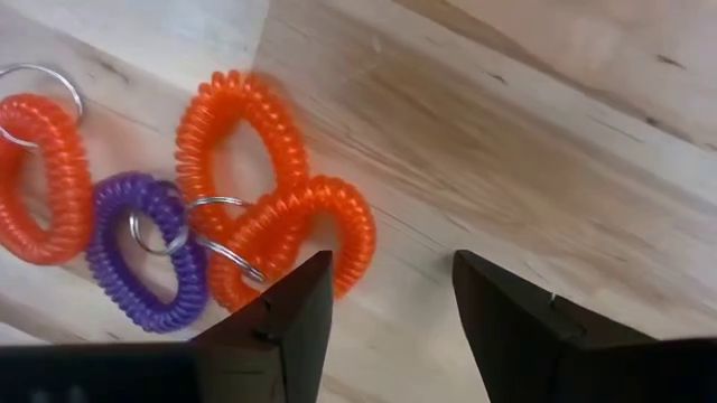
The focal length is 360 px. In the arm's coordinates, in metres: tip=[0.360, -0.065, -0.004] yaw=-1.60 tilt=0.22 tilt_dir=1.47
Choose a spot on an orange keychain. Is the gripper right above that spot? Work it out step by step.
Orange keychain: at (298, 242)
Where the gripper would land: (400, 254)
Error right in the picture ≈ -0.030 m
Error up in the picture ≈ 0.005 m
Picture right, in the arm's axes = (cos(yaw), sin(yaw)) = (cos(-1.60), sin(-1.60)) = (-0.029, -1.000)
Picture up, in the arm's axes = (-sin(yaw), cos(yaw)) = (1.000, -0.029)
Move = error right × picture right + error up × picture up = -0.030 × (-0.029, -1.000) + 0.005 × (1.000, -0.029) = (0.006, 0.030) m
Target = tip + move = (0.360, -0.065) + (0.006, 0.030) = (0.366, -0.035) m
Distance to move = √(0.006² + 0.030²) = 0.031 m
Lined up (within 0.02 m)? 0.031 ≥ 0.02, so no
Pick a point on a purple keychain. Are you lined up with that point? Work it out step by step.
Purple keychain: at (147, 252)
Where the gripper would land: (400, 254)
Error right in the picture ≈ -0.091 m
Error up in the picture ≈ -0.007 m
Picture right, in the arm's axes = (cos(yaw), sin(yaw)) = (cos(-1.60), sin(-1.60)) = (-0.029, -1.000)
Picture up, in the arm's axes = (-sin(yaw), cos(yaw)) = (1.000, -0.029)
Move = error right × picture right + error up × picture up = -0.091 × (-0.029, -1.000) + (-0.007) × (1.000, -0.029) = (-0.004, 0.091) m
Target = tip + move = (0.360, -0.065) + (-0.004, 0.091) = (0.356, 0.026) m
Distance to move = √((-0.004)² + 0.091²) = 0.091 m
Lined up (within 0.02 m)? 0.091 ≥ 0.02, so no
